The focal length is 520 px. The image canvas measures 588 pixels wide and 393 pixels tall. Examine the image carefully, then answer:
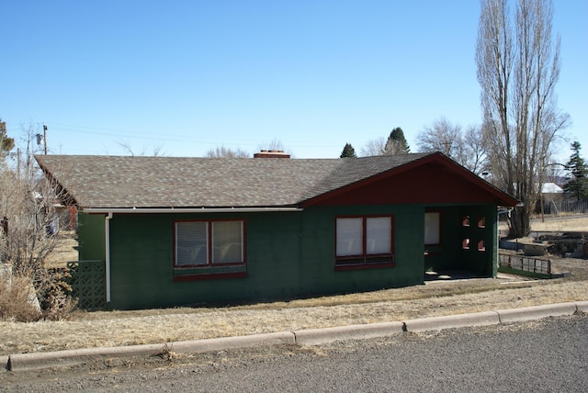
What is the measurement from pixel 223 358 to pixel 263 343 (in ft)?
2.39

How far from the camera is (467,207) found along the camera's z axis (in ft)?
58.6

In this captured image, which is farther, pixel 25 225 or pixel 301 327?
pixel 25 225

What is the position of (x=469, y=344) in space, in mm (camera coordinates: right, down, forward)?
(2455, 2082, 7230)

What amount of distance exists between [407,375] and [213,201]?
8.15m

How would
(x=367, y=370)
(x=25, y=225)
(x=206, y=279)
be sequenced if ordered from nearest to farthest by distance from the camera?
(x=367, y=370)
(x=25, y=225)
(x=206, y=279)

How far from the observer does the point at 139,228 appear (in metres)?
12.4

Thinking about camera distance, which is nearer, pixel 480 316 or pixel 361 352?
pixel 361 352

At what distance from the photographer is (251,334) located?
723 cm

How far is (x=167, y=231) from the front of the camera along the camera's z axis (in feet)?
41.5

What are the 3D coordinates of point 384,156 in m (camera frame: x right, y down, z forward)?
(3.06, -1.35, 17.44)

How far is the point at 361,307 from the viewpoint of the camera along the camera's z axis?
10.4 metres

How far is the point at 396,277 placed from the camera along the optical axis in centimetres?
1508

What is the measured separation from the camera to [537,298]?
10.3 meters

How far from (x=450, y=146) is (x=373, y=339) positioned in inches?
2909

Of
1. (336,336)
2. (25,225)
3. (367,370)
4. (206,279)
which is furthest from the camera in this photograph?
(206,279)

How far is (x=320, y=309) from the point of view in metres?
10.1

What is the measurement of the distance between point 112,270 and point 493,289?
31.9 ft

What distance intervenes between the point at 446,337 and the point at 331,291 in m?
6.82

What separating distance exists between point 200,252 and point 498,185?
24.8 metres

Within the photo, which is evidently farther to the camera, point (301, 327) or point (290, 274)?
point (290, 274)

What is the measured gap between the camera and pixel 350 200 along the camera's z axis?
566 inches

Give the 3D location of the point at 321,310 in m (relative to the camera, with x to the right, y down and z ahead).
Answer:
(0.52, 2.21, 9.95)
